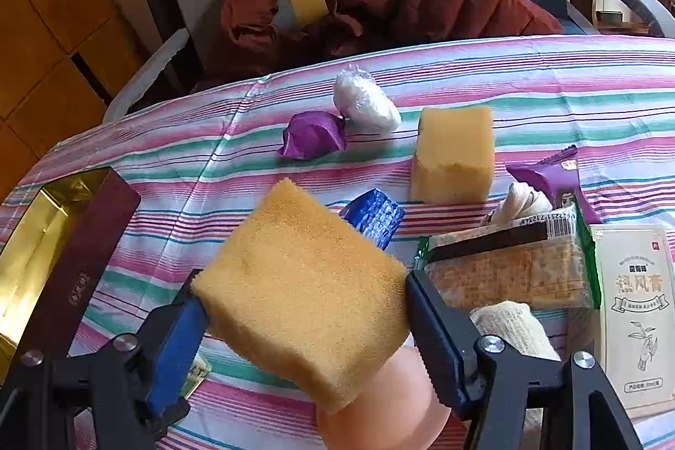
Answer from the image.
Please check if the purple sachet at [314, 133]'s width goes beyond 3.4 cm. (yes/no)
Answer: yes
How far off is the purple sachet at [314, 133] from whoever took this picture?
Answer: 27.2 cm
